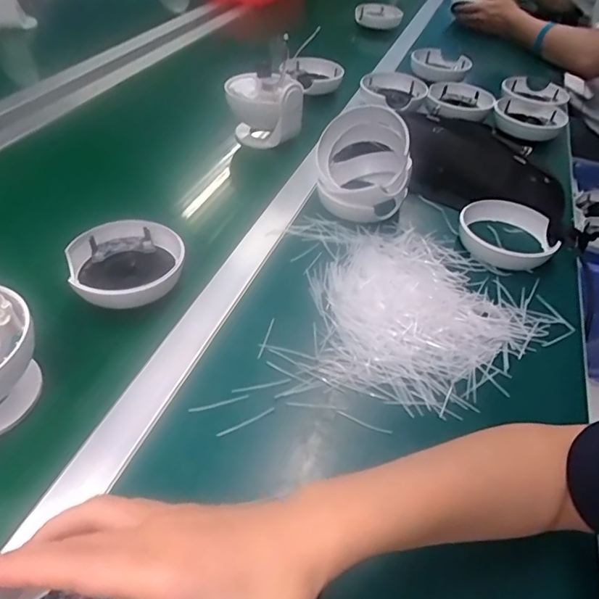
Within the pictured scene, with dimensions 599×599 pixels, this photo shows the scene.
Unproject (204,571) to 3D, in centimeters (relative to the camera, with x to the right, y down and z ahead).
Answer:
(-3.9, 11.2, 20.1)

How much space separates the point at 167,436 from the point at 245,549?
18.6 centimetres

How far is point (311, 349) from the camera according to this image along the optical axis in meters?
0.470

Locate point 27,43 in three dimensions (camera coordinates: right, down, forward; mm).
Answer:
(-601, -564, 1078)

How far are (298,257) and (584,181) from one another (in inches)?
33.66

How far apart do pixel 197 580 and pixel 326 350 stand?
289 mm

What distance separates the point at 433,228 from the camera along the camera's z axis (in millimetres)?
622

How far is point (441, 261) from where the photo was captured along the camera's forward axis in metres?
0.576

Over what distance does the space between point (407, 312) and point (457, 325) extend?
53mm

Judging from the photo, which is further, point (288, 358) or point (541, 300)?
point (541, 300)

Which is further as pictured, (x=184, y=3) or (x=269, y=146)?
(x=184, y=3)

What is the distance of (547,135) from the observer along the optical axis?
79.9 cm

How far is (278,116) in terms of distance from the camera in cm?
72.9

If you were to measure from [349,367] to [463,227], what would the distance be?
0.862 ft

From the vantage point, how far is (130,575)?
0.631 feet

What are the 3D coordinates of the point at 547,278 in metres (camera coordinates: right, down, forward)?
(0.289, -0.024, 0.571)

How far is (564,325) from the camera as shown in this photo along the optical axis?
1.696ft

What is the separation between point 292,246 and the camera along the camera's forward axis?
1.904ft

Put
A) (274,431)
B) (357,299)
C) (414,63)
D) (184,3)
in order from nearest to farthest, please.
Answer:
(274,431) → (357,299) → (414,63) → (184,3)

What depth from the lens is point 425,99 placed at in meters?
0.828

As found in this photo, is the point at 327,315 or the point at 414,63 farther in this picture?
the point at 414,63

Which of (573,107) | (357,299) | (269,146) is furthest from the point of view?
(573,107)

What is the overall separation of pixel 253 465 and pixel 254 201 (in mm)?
525
